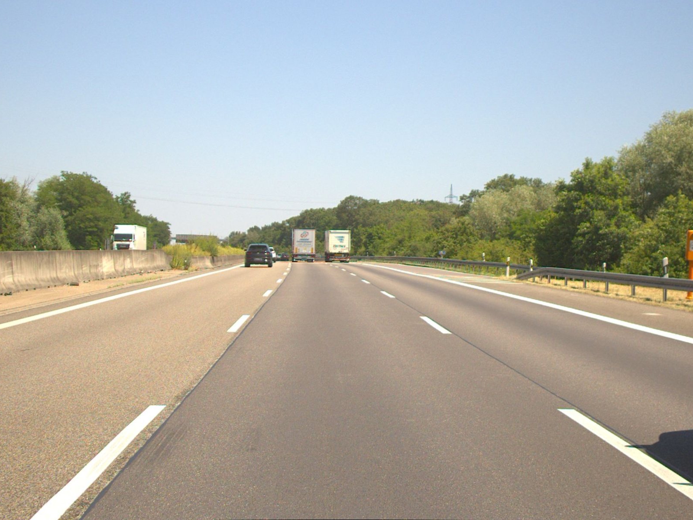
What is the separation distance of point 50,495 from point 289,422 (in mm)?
3950

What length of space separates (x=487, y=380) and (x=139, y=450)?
21.6 feet

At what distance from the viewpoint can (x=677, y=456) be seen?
424 inches

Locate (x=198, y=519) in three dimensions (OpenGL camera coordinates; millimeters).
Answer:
(-795, -1379, -7940)

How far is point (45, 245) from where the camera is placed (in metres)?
44.9

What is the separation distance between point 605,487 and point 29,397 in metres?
6.58

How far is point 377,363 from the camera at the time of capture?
18319 millimetres

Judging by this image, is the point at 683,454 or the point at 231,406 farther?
the point at 231,406

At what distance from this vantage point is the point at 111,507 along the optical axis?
838 cm

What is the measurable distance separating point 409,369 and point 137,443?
7108 mm

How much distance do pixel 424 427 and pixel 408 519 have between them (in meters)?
3.91

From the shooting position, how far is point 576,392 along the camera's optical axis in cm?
1523

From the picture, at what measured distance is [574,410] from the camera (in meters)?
13.6

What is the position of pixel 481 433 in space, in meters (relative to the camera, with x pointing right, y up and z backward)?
(1.08, -1.38, -11.87)

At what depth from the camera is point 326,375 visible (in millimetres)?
16762

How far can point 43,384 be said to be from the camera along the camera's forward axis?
49.8ft

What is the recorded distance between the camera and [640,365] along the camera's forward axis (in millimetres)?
18724

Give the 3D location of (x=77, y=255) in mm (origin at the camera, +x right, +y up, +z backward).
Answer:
(-9152, 139, -50351)

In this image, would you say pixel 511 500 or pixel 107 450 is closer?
pixel 511 500

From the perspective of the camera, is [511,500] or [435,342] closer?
[511,500]

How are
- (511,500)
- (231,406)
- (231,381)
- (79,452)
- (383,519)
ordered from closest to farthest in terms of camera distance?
(383,519), (511,500), (79,452), (231,406), (231,381)

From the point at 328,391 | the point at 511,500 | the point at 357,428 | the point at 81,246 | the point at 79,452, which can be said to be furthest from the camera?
the point at 81,246

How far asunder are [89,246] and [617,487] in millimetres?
44974
